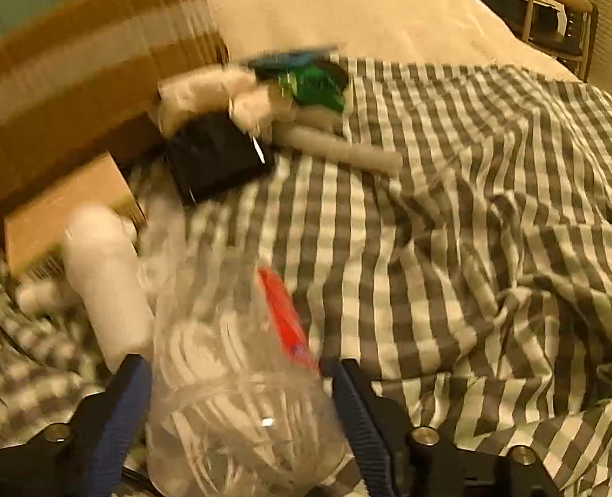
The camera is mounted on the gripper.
Given the spot at (232, 430) and the spot at (359, 63), return the one farther from the camera. Use a full sentence.
Answer: Of the spot at (232, 430) and the spot at (359, 63), the one with the larger depth is the spot at (359, 63).
Can you tell how far the spot at (47, 269) is from the camera? Use a full sentence.
Answer: From the viewpoint of this photo, the spot at (47, 269) is 19.0 centimetres away.
What's the distance from my viewpoint to the spot at (399, 124)? Tell me briefly.
Answer: The spot at (399, 124) sits 27.8 centimetres from the camera.
